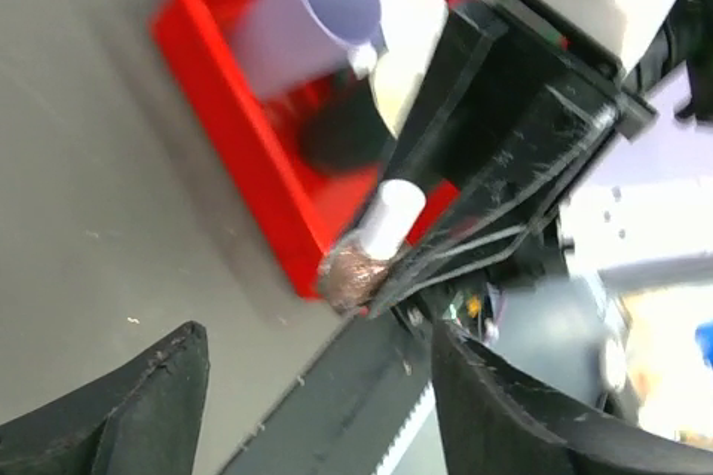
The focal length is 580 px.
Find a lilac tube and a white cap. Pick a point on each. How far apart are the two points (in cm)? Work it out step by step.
Lilac tube: pixel (303, 43), depth ≈ 41.4 cm
White cap: pixel (397, 207), depth ≈ 21.1 cm
Offset in the image plane ≈ 14.0 cm
Depth offset = 41.4 − 21.1 = 20.3 cm
Straight-line distance = √(offset in the image plane² + depth offset²) = √(14.0² + 20.3²) = 24.7 cm
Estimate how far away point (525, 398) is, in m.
0.092
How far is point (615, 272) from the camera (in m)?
0.812
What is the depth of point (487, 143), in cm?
24.3
